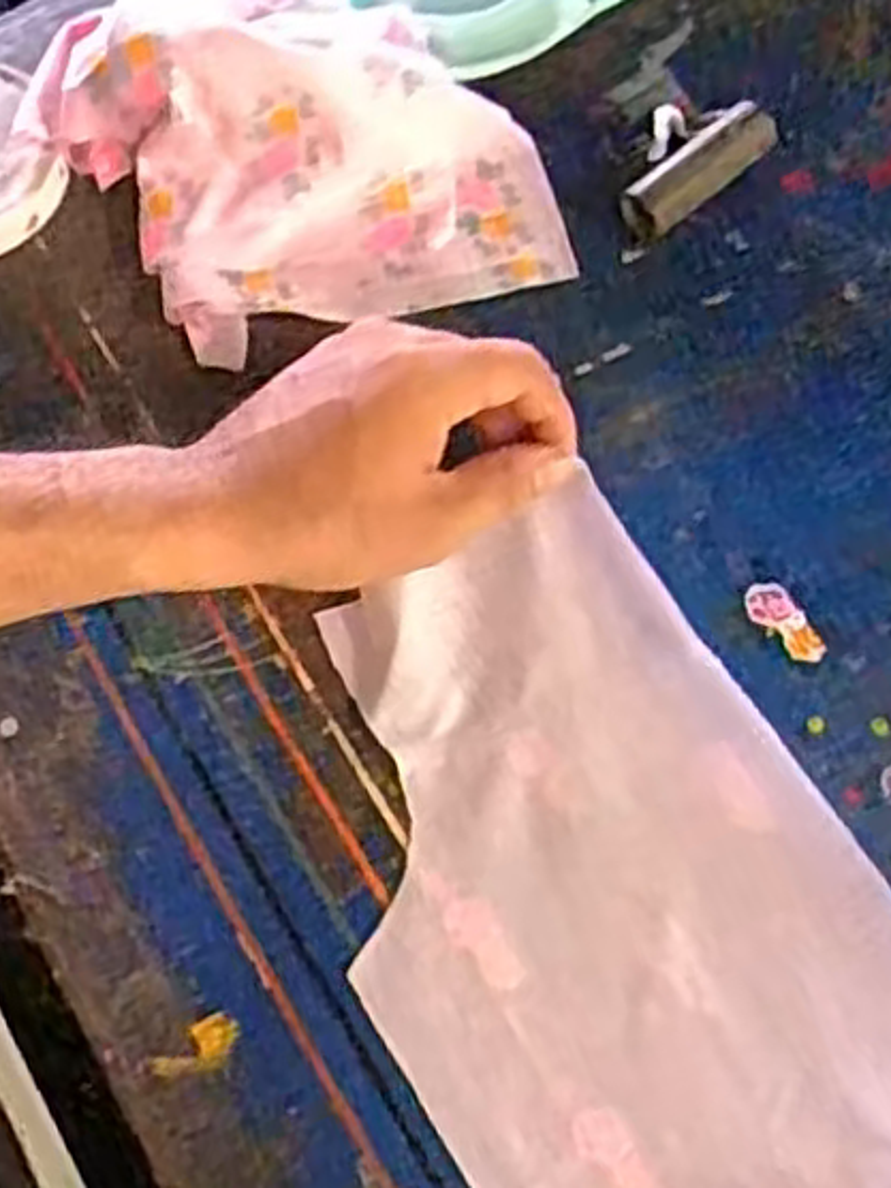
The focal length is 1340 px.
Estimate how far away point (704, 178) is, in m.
0.528
